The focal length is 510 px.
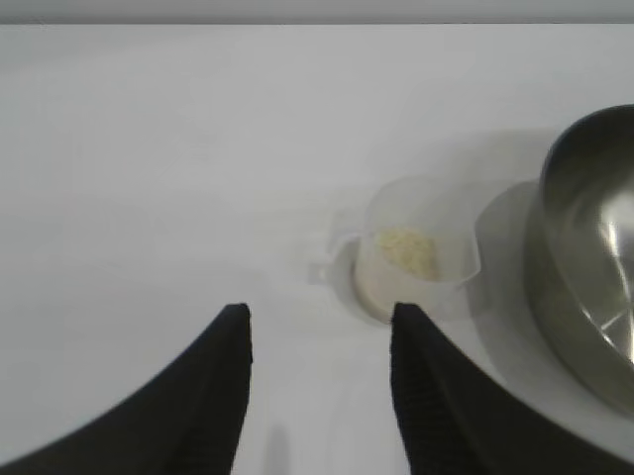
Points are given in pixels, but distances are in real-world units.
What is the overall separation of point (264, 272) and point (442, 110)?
0.21 meters

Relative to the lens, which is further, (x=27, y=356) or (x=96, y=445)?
(x=27, y=356)

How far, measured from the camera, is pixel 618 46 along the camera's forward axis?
0.52m

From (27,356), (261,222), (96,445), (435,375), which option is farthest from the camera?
(261,222)

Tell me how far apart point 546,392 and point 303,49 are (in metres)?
0.33

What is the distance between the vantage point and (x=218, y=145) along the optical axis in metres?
0.38

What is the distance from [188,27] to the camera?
1.483 feet

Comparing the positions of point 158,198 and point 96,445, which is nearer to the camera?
point 96,445

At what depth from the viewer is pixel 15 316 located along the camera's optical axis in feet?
0.98

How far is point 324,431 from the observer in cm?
28.3

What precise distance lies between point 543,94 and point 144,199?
1.153 ft

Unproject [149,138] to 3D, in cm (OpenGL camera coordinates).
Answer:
(-12.9, 6.3, -37.9)

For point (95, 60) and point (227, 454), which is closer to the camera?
point (227, 454)

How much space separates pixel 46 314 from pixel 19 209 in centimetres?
8.0

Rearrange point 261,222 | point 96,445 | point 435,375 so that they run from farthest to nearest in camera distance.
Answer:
point 261,222, point 435,375, point 96,445

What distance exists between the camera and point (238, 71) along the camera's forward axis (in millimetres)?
429

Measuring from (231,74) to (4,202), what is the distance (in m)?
0.19

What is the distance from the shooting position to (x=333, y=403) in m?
0.29

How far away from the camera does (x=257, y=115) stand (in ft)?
1.33

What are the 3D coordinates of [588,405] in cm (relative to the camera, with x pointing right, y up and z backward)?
(15.9, -10.9, -30.9)

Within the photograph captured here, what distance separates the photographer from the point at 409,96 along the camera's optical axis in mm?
438

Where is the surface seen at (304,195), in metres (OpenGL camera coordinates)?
(-0.014, 0.020, -0.368)

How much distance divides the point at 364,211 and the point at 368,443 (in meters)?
0.15
